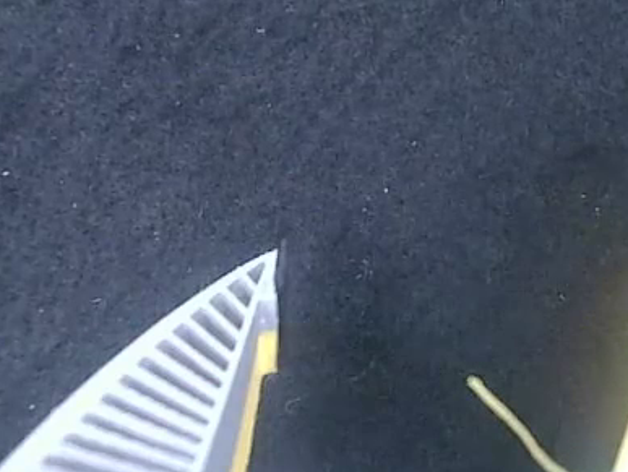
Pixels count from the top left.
measured depth of pixel (x=469, y=138): 17 centimetres
true distance pixel (x=335, y=20) to pixel (x=85, y=424): 11 centimetres
pixel (x=275, y=64) distance to camera: 16 centimetres
more distant: pixel (x=85, y=424) or pixel (x=335, y=20): pixel (x=335, y=20)
pixel (x=158, y=430) range from camera: 9 centimetres
measured depth of pixel (x=606, y=253): 17 centimetres
Euclidean distance pixel (x=18, y=271) to pixel (x=606, y=253): 13 centimetres
pixel (x=18, y=271) camera distance: 15 centimetres
